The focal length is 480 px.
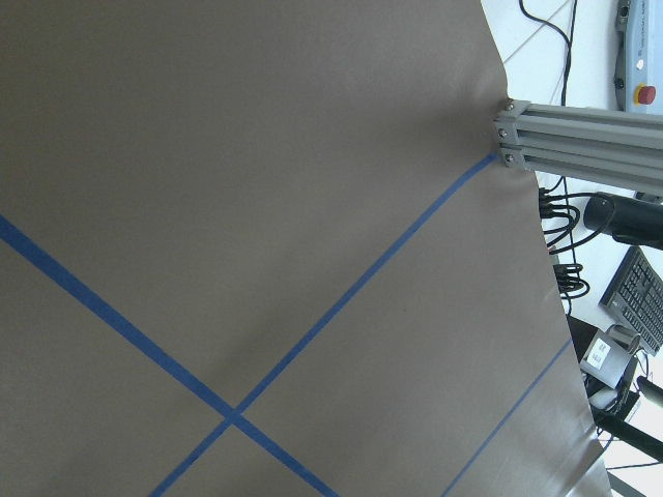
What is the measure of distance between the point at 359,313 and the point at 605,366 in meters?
0.739

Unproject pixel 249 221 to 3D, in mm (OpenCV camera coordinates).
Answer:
(-62, -22, 361)

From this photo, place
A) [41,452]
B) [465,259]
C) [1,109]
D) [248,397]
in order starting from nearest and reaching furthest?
[1,109] < [41,452] < [248,397] < [465,259]

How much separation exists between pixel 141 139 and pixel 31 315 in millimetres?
128

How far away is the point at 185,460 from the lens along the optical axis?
1.301 ft

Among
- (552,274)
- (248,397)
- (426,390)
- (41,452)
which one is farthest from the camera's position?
(552,274)

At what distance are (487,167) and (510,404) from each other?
37.6cm

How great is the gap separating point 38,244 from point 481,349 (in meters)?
0.498

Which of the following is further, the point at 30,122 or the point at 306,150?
the point at 306,150

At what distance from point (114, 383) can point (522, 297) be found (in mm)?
488

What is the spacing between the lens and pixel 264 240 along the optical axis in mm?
374

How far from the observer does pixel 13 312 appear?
289mm

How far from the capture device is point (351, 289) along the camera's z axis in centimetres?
44.4

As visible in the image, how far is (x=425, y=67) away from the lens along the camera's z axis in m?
0.411

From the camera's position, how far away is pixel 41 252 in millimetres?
288

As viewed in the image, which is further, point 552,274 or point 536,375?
point 536,375

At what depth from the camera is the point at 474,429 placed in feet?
2.150

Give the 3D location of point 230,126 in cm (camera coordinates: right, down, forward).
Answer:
(-6.9, -8.5, 33.0)

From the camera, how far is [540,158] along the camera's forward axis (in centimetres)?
47.7

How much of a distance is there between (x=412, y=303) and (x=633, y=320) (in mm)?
870

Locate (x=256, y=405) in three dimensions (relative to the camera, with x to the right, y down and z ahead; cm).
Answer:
(-6.6, 13.6, 42.1)

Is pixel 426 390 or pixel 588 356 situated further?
pixel 588 356

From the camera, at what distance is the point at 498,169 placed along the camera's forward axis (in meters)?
0.509
